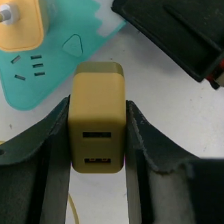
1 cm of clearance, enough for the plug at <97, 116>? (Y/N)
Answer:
N
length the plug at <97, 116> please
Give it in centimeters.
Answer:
close to 5.5 cm
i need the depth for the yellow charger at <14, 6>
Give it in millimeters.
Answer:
Estimated at 138 mm.
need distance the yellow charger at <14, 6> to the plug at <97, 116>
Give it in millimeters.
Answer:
Approximately 73 mm.
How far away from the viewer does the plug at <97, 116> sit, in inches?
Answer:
Somewhere near 4.6 in.
